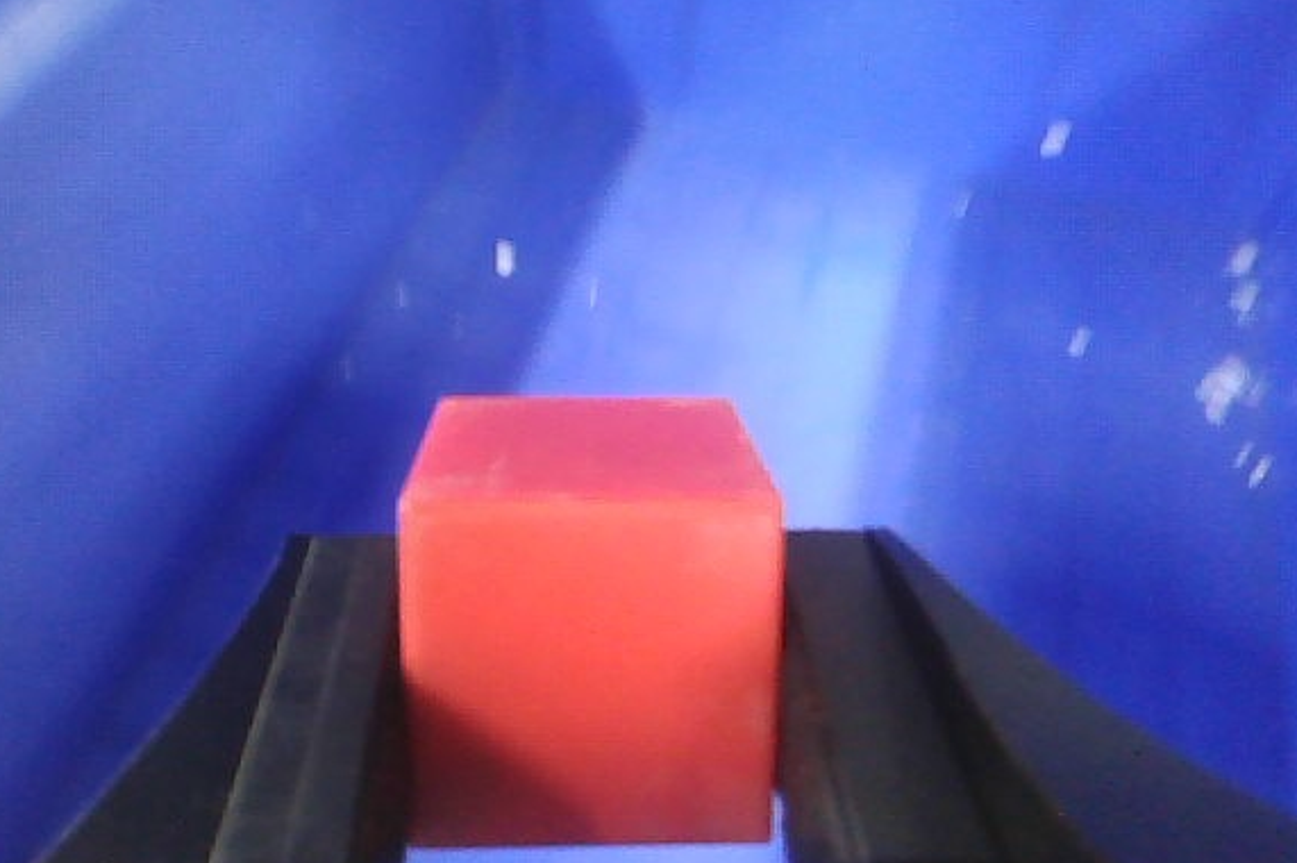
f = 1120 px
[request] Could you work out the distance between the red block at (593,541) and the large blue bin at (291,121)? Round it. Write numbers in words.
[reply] Twenty-seven centimetres
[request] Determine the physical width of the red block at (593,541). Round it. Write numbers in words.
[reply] Three centimetres
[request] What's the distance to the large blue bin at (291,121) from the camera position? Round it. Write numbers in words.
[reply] Thirty-four centimetres
